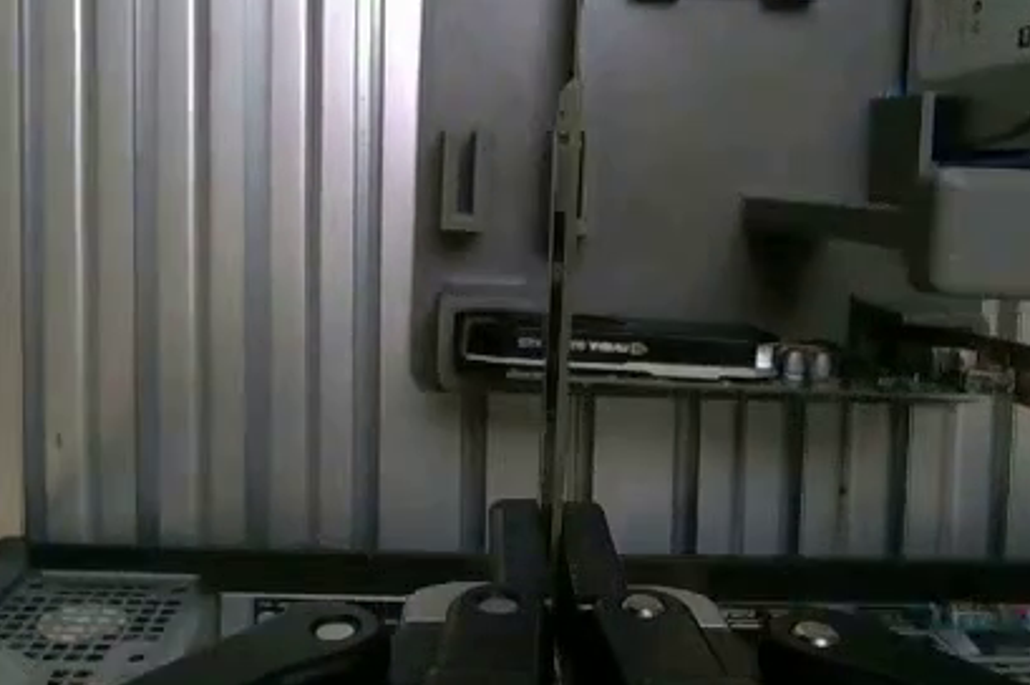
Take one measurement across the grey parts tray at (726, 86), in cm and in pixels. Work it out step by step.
True span ≈ 16.9 cm
Opposite edges: (422, 79), (896, 89)
Apparent span = √((896 - 422)² + (89 - 79)²) = 474 px
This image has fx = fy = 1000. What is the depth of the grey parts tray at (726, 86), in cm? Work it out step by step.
Distance = focal length × true span / apparent span = 1000 × 16.9 / 474 = 35.7 cm
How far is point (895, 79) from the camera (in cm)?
35.3
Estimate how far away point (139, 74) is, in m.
0.35
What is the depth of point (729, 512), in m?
0.37
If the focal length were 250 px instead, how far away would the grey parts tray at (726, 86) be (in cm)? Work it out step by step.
Distance = focal length × true span / apparent span = 250 × 16.9 / 474 = 8.9 cm
